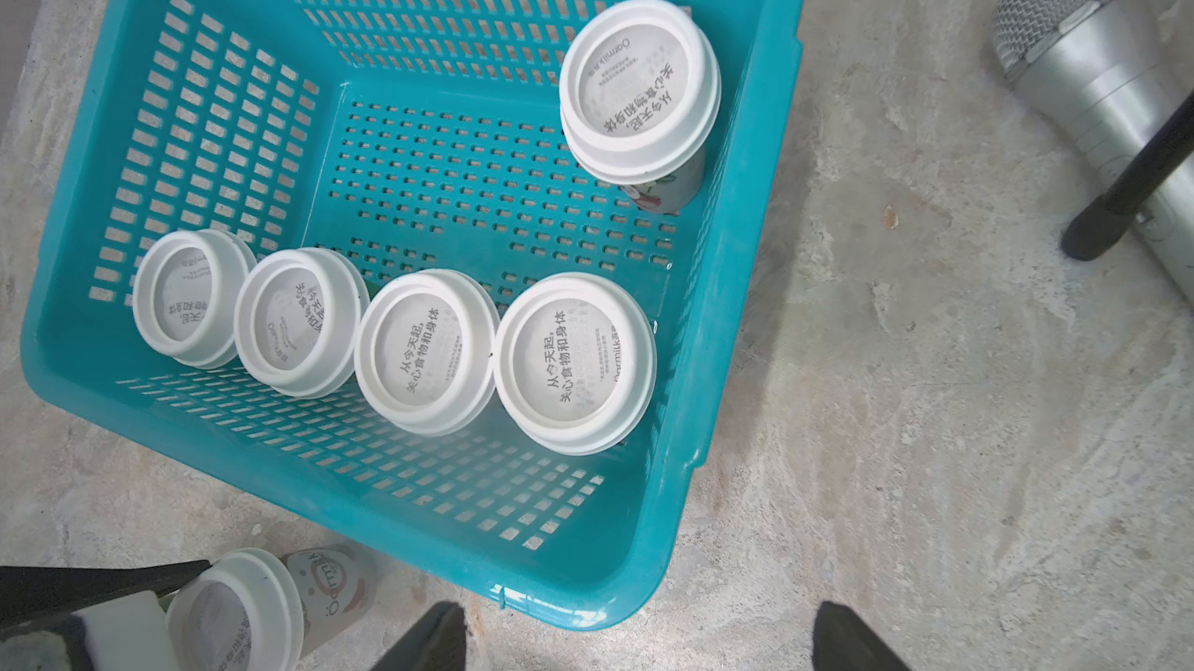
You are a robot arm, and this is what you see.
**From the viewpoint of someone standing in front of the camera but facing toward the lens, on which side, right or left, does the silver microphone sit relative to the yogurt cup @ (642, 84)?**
left

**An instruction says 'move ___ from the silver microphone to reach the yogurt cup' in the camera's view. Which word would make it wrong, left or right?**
right

